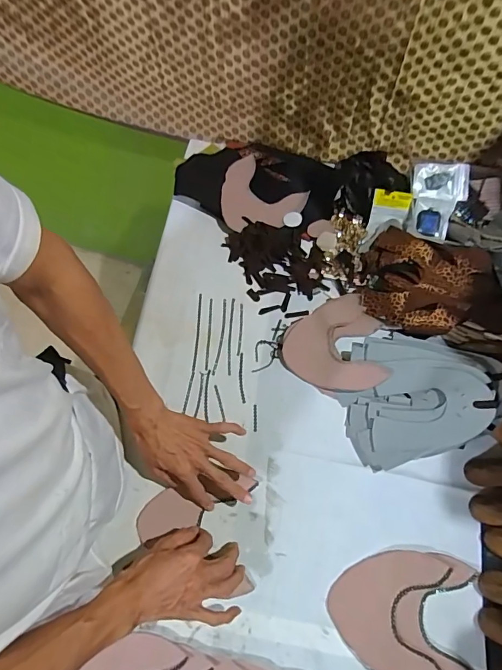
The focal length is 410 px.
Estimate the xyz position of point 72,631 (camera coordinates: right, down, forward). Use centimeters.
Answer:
(-18.0, 29.7, 39.8)

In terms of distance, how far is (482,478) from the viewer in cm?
65.2

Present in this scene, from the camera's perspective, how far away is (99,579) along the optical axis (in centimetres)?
48.6

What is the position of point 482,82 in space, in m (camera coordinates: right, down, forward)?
(0.416, -0.458, 0.781)

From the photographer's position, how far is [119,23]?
2.651 feet

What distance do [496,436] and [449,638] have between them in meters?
0.30

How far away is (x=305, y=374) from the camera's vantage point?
2.335 ft

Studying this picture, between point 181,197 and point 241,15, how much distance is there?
0.34 metres

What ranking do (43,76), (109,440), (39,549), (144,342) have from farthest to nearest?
(43,76)
(144,342)
(109,440)
(39,549)

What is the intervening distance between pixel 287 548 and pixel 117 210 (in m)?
1.19

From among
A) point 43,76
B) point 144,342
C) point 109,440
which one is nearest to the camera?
point 109,440

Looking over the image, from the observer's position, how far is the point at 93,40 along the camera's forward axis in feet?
2.79

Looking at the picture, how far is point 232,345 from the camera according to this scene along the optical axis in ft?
2.35

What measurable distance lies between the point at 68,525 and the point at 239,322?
1.445 feet

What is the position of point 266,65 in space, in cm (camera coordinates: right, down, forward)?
(2.8, -54.0, 83.0)

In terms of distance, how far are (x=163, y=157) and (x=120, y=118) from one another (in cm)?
17.0

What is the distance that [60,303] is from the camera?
392 mm

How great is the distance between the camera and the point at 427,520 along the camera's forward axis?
0.64 m

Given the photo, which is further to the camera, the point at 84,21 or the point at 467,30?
the point at 84,21

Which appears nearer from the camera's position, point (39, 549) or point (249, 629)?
point (39, 549)

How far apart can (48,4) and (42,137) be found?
471 mm

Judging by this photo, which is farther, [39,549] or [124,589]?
[124,589]

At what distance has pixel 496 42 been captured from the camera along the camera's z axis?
2.380ft
